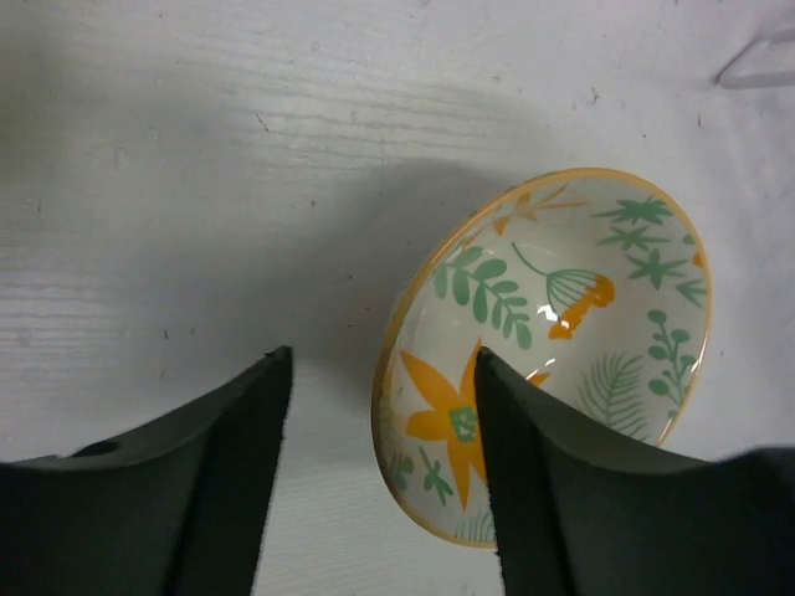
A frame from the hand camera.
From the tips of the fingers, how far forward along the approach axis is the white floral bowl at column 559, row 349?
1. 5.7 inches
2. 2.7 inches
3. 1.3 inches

3. 1.3 inches

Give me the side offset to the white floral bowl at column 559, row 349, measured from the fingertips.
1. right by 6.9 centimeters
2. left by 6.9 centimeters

1. right by 6.9 centimeters

